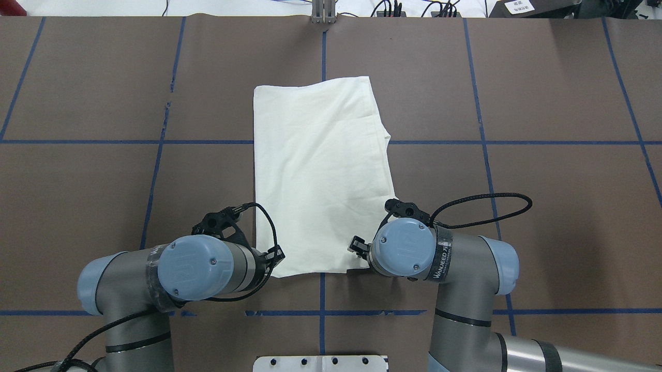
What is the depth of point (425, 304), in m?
0.76
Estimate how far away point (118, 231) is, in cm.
81.7
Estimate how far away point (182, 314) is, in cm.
75.4
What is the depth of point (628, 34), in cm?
102.9
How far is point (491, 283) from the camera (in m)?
0.48
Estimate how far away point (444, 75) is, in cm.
97.7
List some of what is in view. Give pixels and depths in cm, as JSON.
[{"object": "aluminium frame post", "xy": [323, 12], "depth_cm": 99.3}, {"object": "black power adapter", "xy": [499, 9], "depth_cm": 113.1}]
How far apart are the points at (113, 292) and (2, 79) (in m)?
0.88
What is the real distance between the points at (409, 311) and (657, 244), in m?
0.59
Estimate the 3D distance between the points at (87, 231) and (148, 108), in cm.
33.3
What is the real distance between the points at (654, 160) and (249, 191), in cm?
99.7
